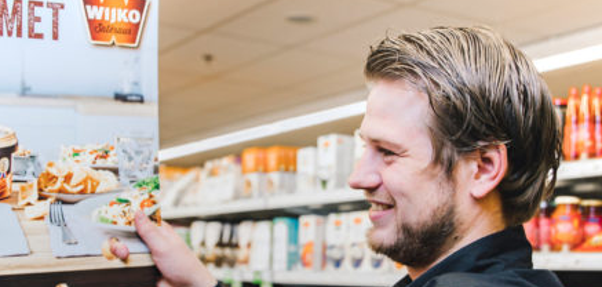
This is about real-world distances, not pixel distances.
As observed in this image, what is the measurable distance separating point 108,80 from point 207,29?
4959mm

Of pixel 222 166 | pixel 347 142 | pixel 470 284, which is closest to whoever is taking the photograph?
pixel 470 284

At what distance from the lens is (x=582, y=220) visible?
2962 millimetres

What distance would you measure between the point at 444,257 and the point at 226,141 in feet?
10.6

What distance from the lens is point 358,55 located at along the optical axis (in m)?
6.91

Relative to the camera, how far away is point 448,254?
1.19 metres

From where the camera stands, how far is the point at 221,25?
6124 mm

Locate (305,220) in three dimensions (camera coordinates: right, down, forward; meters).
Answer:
(0.02, 0.34, 3.94)

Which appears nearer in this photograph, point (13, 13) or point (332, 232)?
point (13, 13)

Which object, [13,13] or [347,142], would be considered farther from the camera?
[347,142]

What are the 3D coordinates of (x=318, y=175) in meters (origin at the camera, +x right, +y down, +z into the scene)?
(0.07, 0.14, 3.87)

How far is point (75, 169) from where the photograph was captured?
1261 mm

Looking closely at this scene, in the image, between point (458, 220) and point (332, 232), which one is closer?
point (458, 220)

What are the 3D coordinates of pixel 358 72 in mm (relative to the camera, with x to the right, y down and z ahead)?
(473, -591, 7463)

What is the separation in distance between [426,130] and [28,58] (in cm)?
58

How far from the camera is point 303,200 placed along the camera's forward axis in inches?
151

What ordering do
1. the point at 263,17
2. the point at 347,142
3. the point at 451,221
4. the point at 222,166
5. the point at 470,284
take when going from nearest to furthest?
1. the point at 470,284
2. the point at 451,221
3. the point at 347,142
4. the point at 222,166
5. the point at 263,17

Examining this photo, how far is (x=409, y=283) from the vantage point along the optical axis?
1212 mm

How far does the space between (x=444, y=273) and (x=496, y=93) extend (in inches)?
9.6

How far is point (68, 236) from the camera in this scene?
125cm

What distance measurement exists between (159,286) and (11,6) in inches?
21.7

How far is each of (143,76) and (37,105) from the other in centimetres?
18

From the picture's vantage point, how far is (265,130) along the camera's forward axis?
4.15 m
